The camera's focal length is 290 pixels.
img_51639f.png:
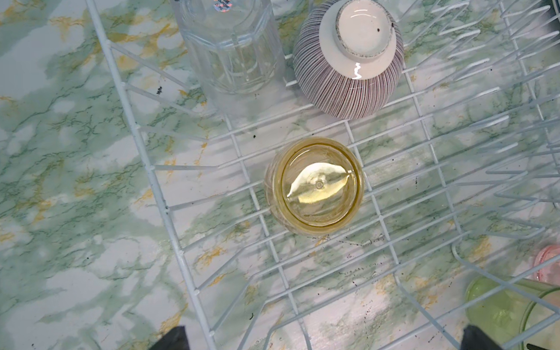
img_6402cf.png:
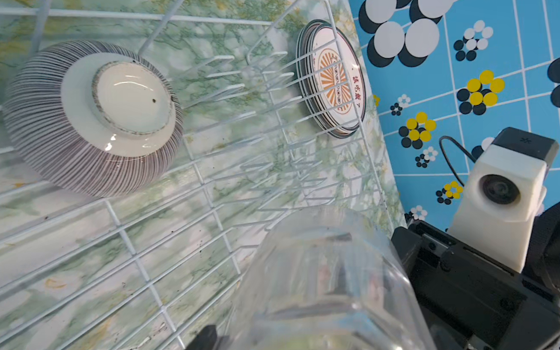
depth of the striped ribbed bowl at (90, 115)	20.6 cm
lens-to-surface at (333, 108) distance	47.3 cm
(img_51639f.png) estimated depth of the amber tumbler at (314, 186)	19.5 cm
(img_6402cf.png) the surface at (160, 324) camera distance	28.9 cm
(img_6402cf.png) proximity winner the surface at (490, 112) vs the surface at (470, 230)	the surface at (470, 230)
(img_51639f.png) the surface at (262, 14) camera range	20.4 cm
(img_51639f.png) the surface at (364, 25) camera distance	23.3 cm
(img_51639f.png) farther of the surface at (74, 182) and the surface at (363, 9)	the surface at (74, 182)
